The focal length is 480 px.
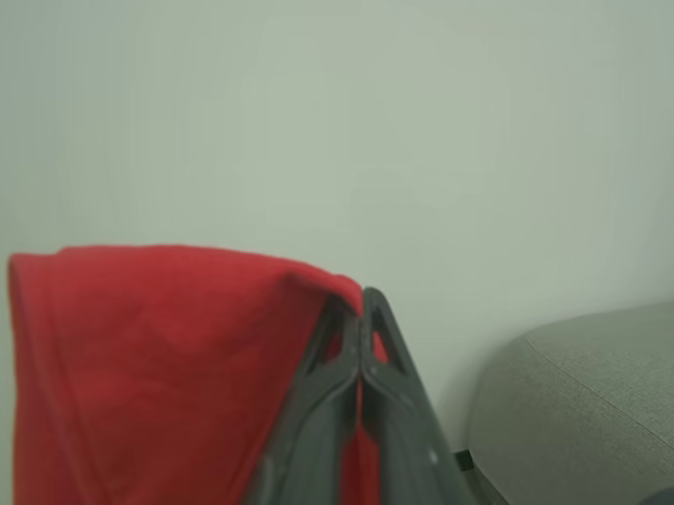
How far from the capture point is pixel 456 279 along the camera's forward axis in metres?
0.672

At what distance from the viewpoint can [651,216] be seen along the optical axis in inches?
30.23

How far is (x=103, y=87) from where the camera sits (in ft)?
1.470

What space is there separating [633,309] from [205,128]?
732 mm

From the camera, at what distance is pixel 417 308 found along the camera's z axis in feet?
2.180

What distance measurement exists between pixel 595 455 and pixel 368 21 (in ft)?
1.787

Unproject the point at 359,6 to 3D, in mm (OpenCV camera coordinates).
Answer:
(25, -253, 501)

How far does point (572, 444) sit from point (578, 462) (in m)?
0.021

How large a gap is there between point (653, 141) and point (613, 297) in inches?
10.59

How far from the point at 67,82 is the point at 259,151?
0.185 meters

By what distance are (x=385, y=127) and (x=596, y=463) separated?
1.499 ft

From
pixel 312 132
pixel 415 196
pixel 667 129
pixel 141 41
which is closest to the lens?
pixel 141 41

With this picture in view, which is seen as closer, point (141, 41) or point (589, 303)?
point (141, 41)

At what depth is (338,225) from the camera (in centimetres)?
58.0

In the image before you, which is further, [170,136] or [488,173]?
[488,173]

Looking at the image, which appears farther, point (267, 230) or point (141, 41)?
point (267, 230)

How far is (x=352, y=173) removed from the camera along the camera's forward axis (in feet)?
1.847

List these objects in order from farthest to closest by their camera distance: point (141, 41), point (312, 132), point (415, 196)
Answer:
point (415, 196) > point (312, 132) > point (141, 41)

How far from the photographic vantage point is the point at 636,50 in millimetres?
640

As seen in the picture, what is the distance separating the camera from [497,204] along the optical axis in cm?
65.2

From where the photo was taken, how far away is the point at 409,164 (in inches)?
23.01

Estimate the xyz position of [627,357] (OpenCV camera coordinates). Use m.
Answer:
(0.379, 0.136, 0.587)

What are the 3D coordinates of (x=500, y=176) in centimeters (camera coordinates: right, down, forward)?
(22.3, -10.3, 63.8)
